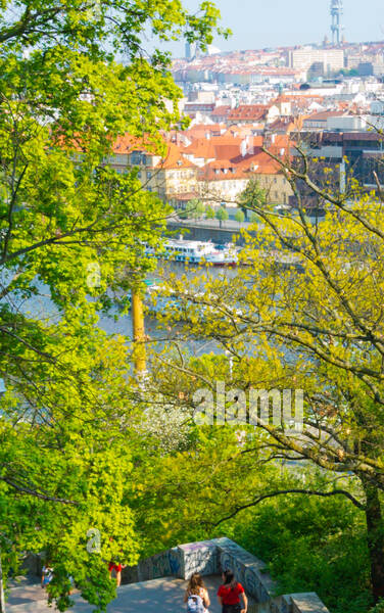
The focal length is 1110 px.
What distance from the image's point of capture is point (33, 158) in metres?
12.4

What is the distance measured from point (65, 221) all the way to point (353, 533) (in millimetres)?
10196

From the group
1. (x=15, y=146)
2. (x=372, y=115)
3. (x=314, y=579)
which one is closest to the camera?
(x=15, y=146)

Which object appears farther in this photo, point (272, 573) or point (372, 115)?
point (272, 573)

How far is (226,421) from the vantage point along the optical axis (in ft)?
53.6

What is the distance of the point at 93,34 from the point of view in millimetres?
13483

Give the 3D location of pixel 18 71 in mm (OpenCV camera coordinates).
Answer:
(-1879, -2538, 12692)

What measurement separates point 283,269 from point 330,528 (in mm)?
5779

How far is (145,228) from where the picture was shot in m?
13.2

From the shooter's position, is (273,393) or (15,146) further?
(273,393)

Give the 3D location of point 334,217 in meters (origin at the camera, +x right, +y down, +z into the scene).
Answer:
(2.28, -1.41, 17.98)

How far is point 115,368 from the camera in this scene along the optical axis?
1962 centimetres

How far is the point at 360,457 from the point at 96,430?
443cm

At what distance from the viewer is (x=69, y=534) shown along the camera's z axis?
1184 centimetres

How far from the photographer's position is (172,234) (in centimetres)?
1418

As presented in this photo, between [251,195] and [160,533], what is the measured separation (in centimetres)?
617

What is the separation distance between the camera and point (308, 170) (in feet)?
51.1

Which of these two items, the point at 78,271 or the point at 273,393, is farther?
the point at 273,393

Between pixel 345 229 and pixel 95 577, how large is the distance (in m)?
8.00

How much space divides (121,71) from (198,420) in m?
5.67

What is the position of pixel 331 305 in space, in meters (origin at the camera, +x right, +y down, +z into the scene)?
(2.10, -0.01, 16.76)

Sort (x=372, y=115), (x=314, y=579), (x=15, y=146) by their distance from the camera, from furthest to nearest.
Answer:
(x=314, y=579) > (x=372, y=115) > (x=15, y=146)

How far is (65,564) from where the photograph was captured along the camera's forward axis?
1173cm
